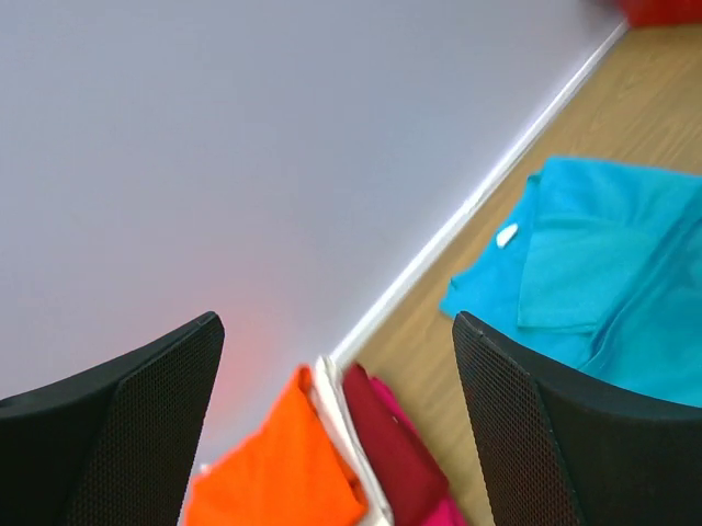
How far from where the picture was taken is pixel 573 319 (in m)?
0.38

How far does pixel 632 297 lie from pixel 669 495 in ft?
1.12

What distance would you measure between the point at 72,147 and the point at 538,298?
0.45 meters

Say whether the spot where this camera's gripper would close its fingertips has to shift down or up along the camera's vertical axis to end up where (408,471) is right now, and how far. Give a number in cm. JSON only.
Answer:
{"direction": "down", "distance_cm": 16.3}

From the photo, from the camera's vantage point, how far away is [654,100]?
46.4cm

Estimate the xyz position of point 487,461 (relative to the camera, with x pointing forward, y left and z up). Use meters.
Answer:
(0.116, -0.036, -0.052)

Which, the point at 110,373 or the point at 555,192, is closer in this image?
the point at 110,373

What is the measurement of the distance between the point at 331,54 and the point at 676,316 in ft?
1.27

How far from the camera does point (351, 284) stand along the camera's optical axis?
568mm

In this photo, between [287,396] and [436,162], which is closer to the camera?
[287,396]

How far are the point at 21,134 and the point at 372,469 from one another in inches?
16.95

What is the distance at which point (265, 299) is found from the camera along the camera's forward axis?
526mm

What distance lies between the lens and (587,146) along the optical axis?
49.4 centimetres

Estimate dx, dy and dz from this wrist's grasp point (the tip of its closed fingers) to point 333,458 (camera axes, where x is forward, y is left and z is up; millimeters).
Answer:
(238, 12, -154)

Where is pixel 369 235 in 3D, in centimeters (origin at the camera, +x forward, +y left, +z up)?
(54.6, -1.9, 4.2)

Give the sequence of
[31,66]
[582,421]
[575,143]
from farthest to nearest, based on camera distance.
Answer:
1. [575,143]
2. [31,66]
3. [582,421]

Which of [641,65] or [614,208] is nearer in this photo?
[614,208]

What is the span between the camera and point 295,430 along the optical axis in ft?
1.45

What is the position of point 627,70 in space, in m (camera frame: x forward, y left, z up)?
(0.510, -0.329, 0.237)

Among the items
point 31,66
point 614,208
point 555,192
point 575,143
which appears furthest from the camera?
point 575,143

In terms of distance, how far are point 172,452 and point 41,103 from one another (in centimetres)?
37.8

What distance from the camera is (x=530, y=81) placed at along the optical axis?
0.55m

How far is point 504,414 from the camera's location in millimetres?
102

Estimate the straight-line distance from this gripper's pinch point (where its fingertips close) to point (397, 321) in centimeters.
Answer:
41.6

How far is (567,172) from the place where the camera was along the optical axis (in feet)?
1.54

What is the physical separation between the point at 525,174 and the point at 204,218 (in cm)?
38.8

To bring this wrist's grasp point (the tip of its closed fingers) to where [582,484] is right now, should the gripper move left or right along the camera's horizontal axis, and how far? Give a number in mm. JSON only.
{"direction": "right", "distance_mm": 42}
